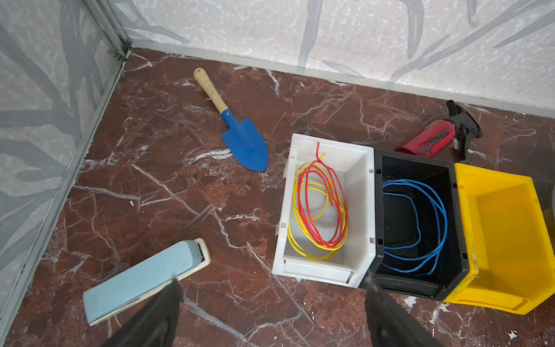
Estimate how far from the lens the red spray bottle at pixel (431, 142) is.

0.370 m

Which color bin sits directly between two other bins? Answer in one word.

Black

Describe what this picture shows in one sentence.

A hand trowel, a long light blue object, a red and black object and a row of three bins, two of them holding coiled cables or cords, are on a dark reddish marbled surface.

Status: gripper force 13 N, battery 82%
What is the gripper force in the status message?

13 N

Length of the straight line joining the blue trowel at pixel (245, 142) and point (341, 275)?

0.245 m

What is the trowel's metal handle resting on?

The handle looks wooden, not metal; it's on the marbled surface.

